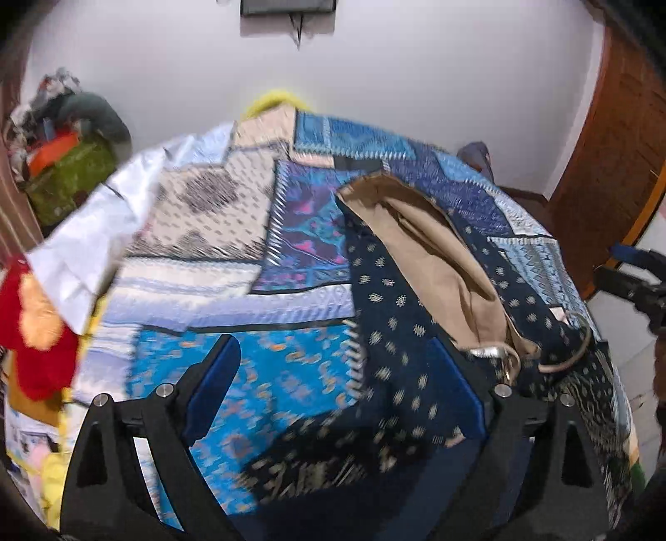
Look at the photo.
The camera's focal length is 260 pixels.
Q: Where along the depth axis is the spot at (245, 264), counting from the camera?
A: ~330 millimetres
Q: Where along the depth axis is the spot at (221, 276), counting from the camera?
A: ~312 millimetres
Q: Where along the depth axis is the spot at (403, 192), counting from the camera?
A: ~315 millimetres
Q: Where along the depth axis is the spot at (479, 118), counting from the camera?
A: ~1164 millimetres
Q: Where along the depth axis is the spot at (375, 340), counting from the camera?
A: ~219 millimetres
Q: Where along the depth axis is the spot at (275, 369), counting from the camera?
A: ~238 millimetres
